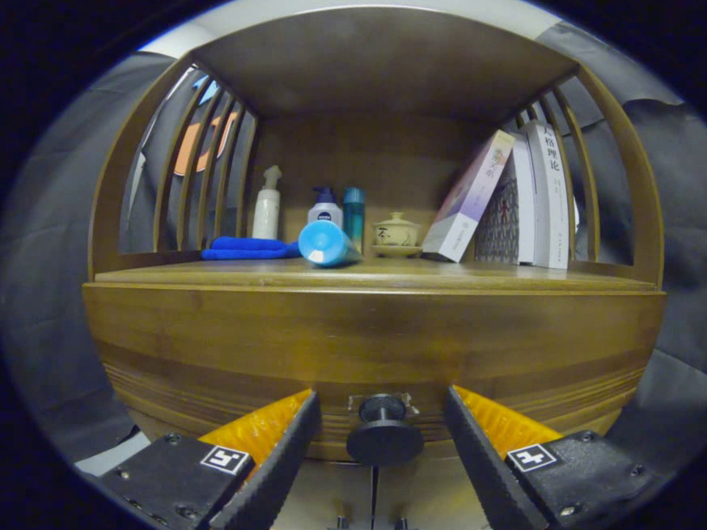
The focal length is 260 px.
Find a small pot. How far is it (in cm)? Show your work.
Location: (395, 230)
Edges: (373, 228), (418, 228)
Apparent size = 418 - 373 = 45 px
Physical size ≈ 7.1 cm
Depth = focal length · physical size / apparent size = 260 · 7.1 / 45 = 41.0 cm
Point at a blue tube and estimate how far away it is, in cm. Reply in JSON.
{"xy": [327, 246], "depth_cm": 15.8}
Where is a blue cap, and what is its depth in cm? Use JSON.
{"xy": [352, 193], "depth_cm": 42.8}
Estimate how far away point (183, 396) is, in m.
0.136
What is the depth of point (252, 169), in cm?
42.7
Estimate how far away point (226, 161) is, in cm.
32.5
